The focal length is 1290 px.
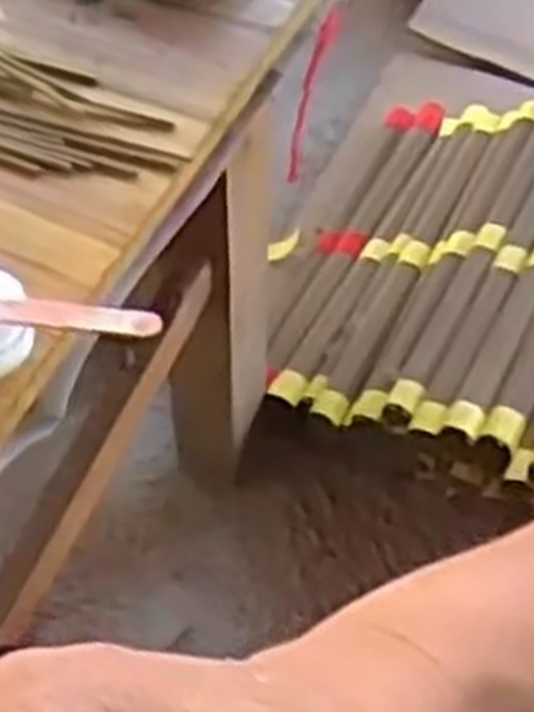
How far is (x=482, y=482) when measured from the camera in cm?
81.1

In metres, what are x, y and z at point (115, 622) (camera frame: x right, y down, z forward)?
(-0.100, 0.173, 0.860)

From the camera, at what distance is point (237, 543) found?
90.8cm

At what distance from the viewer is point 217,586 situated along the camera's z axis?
0.88 metres

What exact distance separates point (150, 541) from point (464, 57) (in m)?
0.52

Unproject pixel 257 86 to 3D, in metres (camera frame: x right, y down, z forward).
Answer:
(-0.004, -0.116, 0.554)

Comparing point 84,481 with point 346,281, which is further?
point 346,281

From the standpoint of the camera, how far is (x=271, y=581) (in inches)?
35.01

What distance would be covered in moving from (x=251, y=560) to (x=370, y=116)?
40.4 centimetres

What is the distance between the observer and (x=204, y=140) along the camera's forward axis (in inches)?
20.73

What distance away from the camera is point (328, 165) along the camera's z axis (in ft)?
3.55

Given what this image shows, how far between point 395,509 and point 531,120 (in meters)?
0.31

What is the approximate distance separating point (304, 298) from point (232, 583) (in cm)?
21.3

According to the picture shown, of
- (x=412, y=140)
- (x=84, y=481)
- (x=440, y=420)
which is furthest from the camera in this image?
(x=412, y=140)

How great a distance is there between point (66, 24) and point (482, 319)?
0.42 metres

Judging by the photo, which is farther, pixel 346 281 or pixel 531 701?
pixel 346 281

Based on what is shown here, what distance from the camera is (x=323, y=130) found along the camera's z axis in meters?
1.14

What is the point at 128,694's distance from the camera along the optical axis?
0.17 m

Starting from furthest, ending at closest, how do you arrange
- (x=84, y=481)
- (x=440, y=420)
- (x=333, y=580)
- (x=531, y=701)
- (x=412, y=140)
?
(x=412, y=140)
(x=333, y=580)
(x=440, y=420)
(x=84, y=481)
(x=531, y=701)

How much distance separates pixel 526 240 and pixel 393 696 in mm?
707

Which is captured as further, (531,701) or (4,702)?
(531,701)

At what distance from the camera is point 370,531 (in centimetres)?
91.2

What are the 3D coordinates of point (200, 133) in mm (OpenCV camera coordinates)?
(-27, -91, 526)
